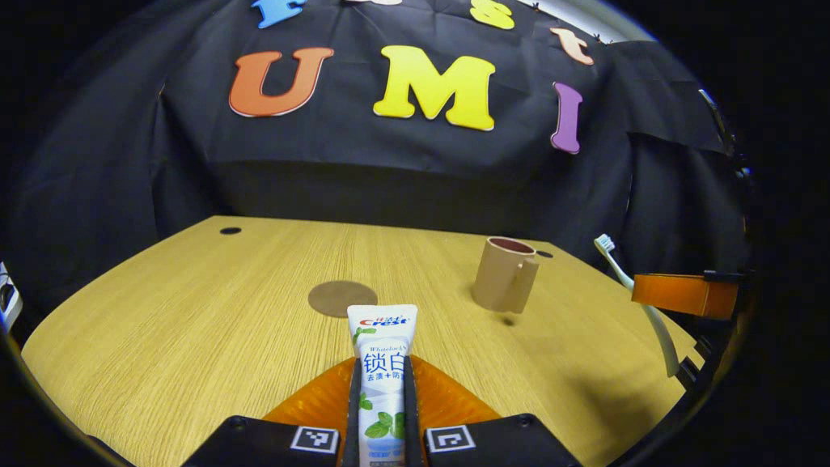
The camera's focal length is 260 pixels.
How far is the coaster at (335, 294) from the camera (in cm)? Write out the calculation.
Physical span ≈ 8.2 cm
Edges: (308, 299), (377, 299)
Apparent span = 377 - 308 = 69 px
Distance from the camera = focal length · physical span / apparent span = 260 · 8.2 / 69 = 30.9 cm
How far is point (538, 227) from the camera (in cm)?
71.8
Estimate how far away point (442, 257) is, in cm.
47.4
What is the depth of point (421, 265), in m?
0.43
